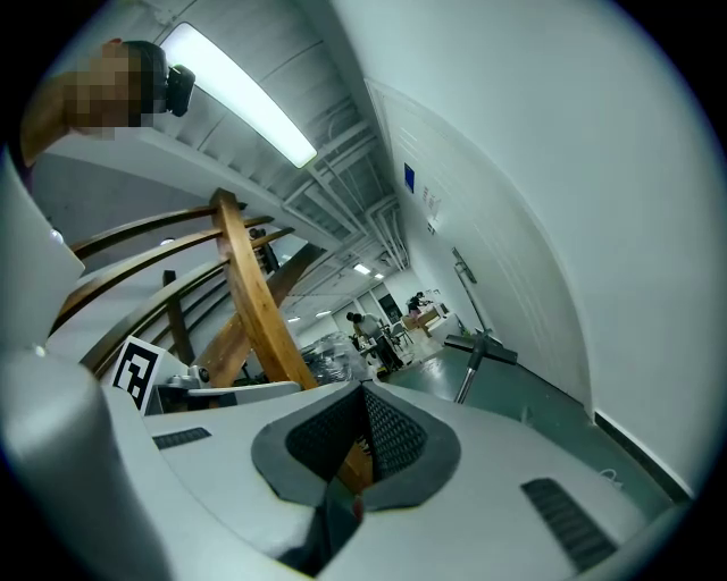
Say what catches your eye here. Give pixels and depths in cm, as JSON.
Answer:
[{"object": "nozzle", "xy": [483, 347], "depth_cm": 50.1}]

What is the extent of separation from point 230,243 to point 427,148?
4.147 ft

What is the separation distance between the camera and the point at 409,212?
2.137 meters

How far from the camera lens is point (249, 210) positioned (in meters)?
1.324

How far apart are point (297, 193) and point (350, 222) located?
1084 millimetres

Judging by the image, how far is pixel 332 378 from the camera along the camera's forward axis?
1.323 m

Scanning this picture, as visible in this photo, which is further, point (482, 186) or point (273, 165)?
point (273, 165)

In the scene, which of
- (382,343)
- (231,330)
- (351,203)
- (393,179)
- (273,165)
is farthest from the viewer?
(382,343)

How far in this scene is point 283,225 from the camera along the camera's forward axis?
1.757 m

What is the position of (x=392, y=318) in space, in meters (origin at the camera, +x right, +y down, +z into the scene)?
(0.894, 0.753, 5.345)

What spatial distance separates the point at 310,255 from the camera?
2.168 metres

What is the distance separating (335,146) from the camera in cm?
116.1

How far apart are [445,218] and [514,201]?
2.272 ft

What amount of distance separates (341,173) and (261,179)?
80.9cm

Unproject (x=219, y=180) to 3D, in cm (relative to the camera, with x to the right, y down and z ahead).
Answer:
(-107.2, -84.6, 91.4)

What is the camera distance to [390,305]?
541.0 centimetres

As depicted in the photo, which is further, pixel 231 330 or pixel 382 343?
pixel 382 343

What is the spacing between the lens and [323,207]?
182.8cm
